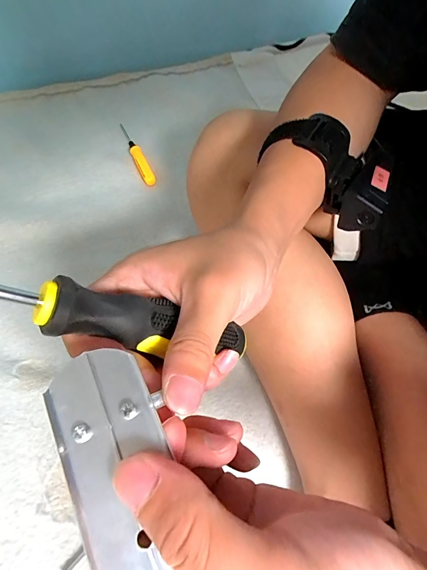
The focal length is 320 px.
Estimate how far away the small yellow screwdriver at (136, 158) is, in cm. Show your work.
Edge pixels: (121, 123), (152, 186)
Physical size across the line of sight ≈ 10.2 cm
Apparent size = √((152 - 121)² + (186 - 123)²) = 70 px
Distance = focal length · physical size / apparent size = 320 · 10.2 / 70 = 46.6 cm
